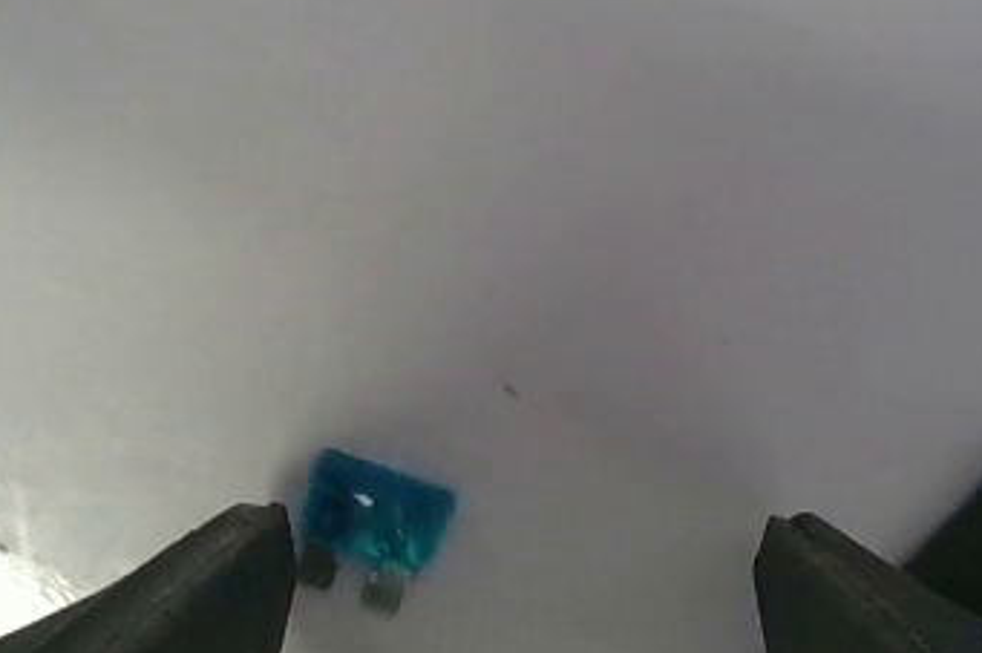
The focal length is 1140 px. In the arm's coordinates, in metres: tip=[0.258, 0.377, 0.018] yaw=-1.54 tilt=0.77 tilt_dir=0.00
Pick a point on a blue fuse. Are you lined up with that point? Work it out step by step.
Blue fuse: pixel (381, 519)
Where the gripper would land if lowered vertically: (503, 528)
Error right in the image: about -0.016 m
Error up in the image: about 0.001 m
Image right, in the arm's axes = (cos(yaw), sin(yaw)) = (cos(-1.54), sin(-1.54)) = (0.031, -1.000)
Image up, in the arm's axes = (-sin(yaw), cos(yaw)) = (1.000, 0.031)
Move = error right * image right + error up * image up = -0.016 * (0.031, -1.000) + 0.001 * (1.000, 0.031) = (0.001, 0.016) m
Target = tip + move = (0.258, 0.377) + (0.001, 0.016) = (0.259, 0.393) m
Distance to move = sqrt(0.001^2 + 0.016^2) = 0.016 m
Lined up (within 0.02 m)? 0.016 < 0.02, so yes
